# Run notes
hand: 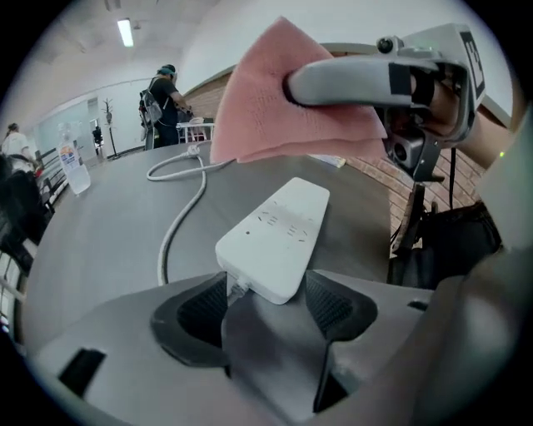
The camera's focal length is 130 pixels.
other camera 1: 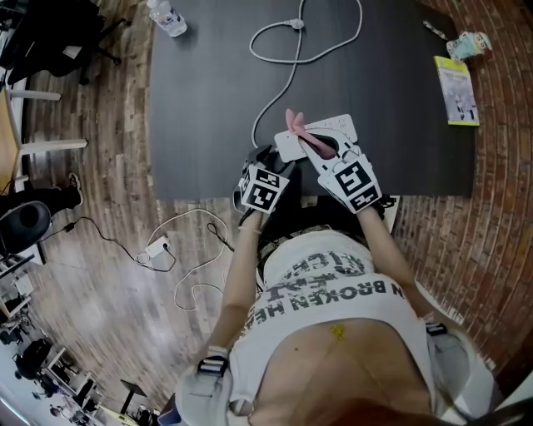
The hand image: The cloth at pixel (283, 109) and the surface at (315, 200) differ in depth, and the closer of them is the cloth at pixel (283, 109).
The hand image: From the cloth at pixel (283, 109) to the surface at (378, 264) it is 23.4 cm.
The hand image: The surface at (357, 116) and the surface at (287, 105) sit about 6.8 cm from each other.
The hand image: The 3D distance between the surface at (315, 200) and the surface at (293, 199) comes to 4.1 cm.
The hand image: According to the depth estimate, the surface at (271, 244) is 12.2 cm from the camera.
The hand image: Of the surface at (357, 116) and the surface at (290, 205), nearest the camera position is the surface at (357, 116).
